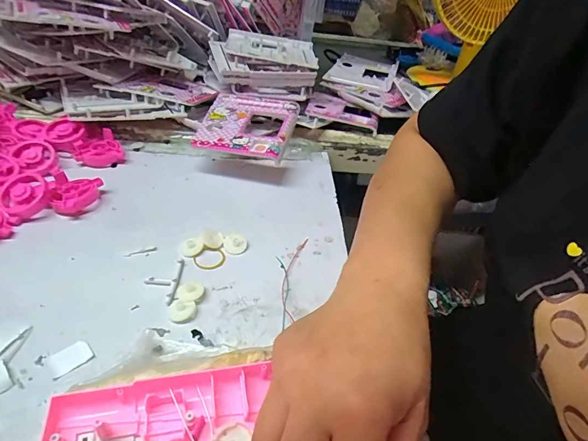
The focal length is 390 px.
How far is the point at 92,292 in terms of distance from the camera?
34.1 centimetres

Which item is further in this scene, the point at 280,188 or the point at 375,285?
the point at 280,188

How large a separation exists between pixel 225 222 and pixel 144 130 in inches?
8.44

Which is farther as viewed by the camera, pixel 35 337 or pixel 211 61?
pixel 211 61

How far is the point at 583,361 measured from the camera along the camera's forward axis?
185 mm

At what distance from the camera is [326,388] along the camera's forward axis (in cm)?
18.3

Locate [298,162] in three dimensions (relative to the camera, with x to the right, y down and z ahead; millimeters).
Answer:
(6, -79, 526)

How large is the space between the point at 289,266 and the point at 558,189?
23.3 cm

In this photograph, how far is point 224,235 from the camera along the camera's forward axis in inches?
15.77

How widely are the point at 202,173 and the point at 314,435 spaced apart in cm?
37.1

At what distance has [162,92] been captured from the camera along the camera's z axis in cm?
53.7

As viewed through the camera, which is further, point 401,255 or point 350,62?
point 350,62

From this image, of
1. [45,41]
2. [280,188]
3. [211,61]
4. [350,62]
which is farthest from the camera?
[350,62]

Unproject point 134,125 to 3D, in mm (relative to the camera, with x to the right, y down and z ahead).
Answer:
(-217, -129, 527)

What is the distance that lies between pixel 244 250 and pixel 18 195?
235mm

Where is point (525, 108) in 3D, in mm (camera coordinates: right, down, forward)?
(149, -72, 245)

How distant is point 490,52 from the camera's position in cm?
27.3

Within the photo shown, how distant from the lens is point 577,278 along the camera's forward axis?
20.5 centimetres

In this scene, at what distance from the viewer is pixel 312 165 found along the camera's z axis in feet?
1.725

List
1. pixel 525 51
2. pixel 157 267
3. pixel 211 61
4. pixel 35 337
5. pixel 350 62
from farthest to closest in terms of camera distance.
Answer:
pixel 350 62
pixel 211 61
pixel 157 267
pixel 35 337
pixel 525 51

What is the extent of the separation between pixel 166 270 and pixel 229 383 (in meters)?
0.143

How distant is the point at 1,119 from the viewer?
49.0cm

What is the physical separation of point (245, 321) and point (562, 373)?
223mm
